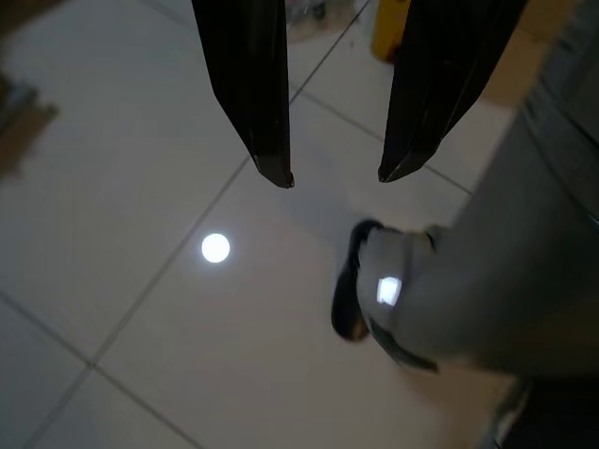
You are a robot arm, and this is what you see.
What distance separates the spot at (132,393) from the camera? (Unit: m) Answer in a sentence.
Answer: The estimated depth of the spot at (132,393) from the camera is 0.572 m.
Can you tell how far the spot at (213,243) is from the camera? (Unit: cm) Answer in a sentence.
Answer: The spot at (213,243) lies at roughly 62.5 cm from the camera.
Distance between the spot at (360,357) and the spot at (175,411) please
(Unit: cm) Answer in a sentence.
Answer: The distance of the spot at (360,357) from the spot at (175,411) is about 29.5 cm.
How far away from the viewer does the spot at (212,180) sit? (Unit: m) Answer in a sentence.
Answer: Along the camera's viewing axis, the spot at (212,180) is 0.641 m out.
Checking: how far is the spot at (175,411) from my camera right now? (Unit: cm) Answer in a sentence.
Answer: The spot at (175,411) appears at a camera distance of 55.9 cm.
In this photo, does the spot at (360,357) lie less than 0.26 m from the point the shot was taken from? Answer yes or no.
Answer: no
